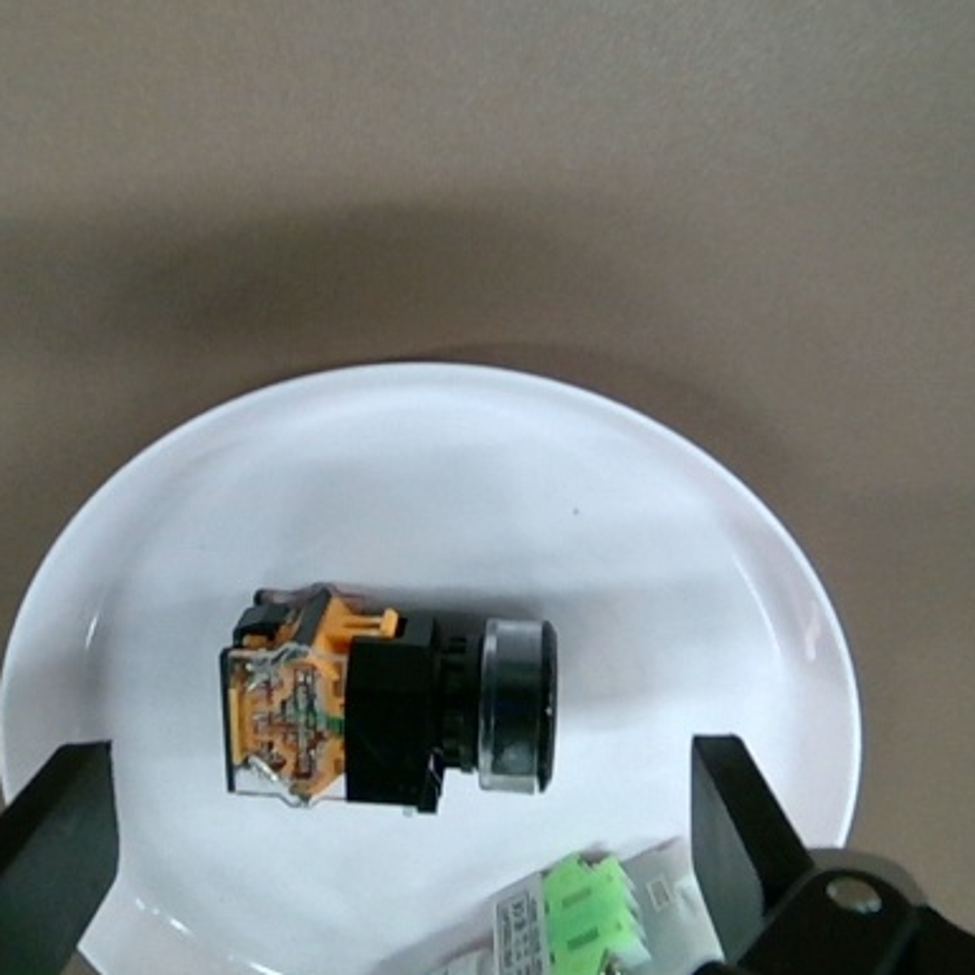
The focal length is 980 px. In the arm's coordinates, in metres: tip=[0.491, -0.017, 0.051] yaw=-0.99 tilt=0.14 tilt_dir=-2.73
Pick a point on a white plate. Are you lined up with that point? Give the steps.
White plate: pixel (424, 484)
Where the gripper would land: (413, 660)
Error right in the picture ≈ 0.002 m
Error up in the picture ≈ 0.029 m
Picture right, in the arm's axes = (cos(yaw), sin(yaw)) = (cos(-0.99), sin(-0.99)) = (0.549, -0.836)
Picture up, in the arm's axes = (-sin(yaw), cos(yaw)) = (0.836, 0.549)
Move = error right × picture right + error up × picture up = 0.002 × (0.549, -0.836) + 0.029 × (0.836, 0.549) = (0.025, 0.014) m
Target = tip + move = (0.491, -0.017) + (0.025, 0.014) = (0.516, -0.003) m
Distance to move = √(0.025² + 0.014²) = 0.029 m
Lined up (within 0.02 m)? 0.029 ≥ 0.02, so no
